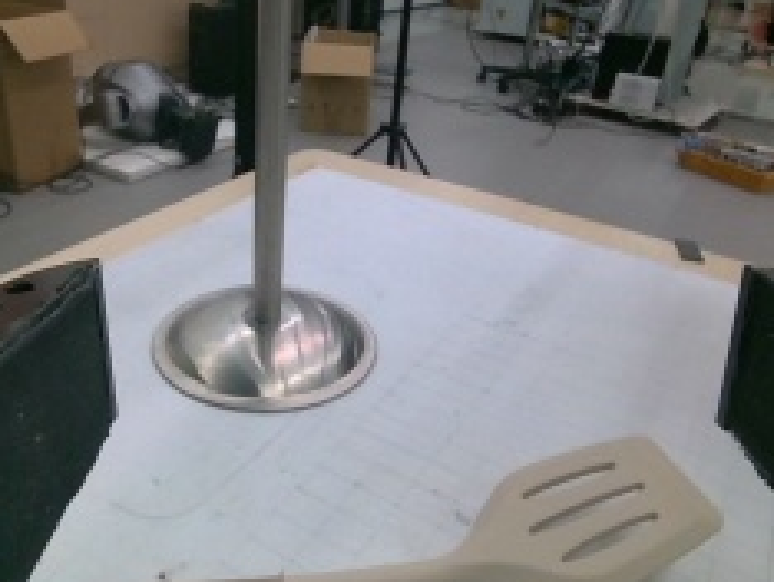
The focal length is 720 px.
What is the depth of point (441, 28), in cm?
513.9
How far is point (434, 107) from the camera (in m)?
3.487
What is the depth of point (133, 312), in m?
0.505
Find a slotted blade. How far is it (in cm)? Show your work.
Location: (593, 517)
Opposite edges: (487, 578), (677, 470)
Span in the image = √((677 - 487)² + (578 - 470)²) = 219 px
Physical span ≈ 10.2 cm
Distance = focal length · physical span / span in the image = 720 · 10.2 / 219 = 33.5 cm
